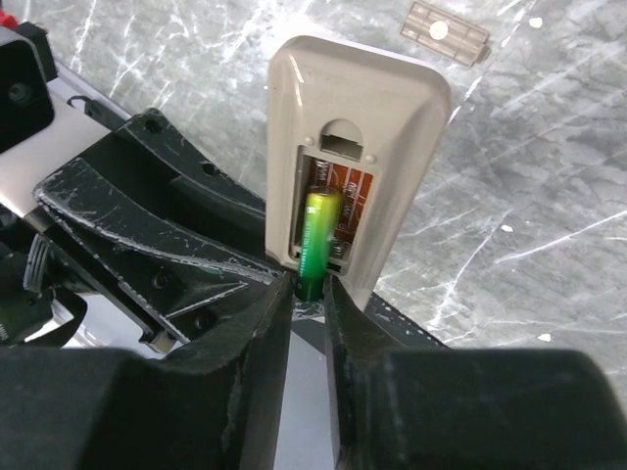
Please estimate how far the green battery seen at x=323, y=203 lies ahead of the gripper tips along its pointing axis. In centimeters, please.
0.6 centimeters.

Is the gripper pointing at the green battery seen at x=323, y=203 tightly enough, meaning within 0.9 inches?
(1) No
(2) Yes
1

